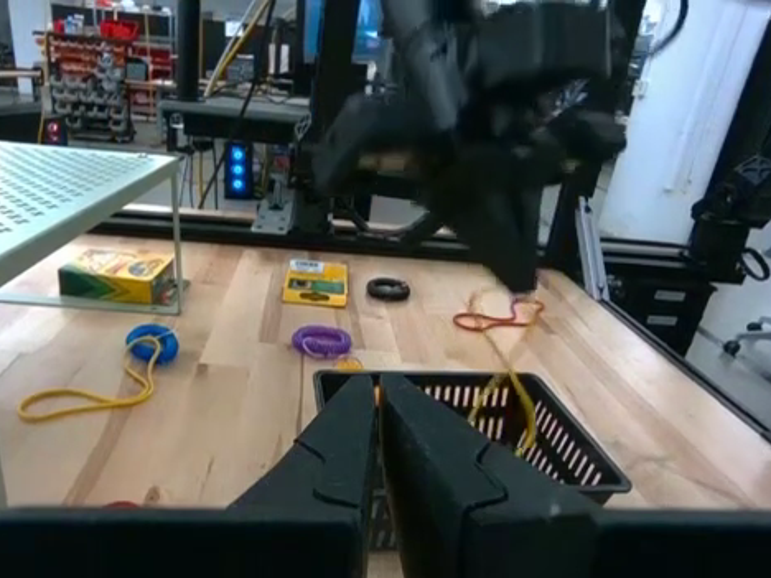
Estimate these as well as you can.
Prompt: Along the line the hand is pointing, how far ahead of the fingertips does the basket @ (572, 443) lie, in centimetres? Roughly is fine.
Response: 17

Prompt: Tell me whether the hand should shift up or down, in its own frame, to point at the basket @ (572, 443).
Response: down

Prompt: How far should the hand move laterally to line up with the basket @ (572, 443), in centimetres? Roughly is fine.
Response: 13 to the right

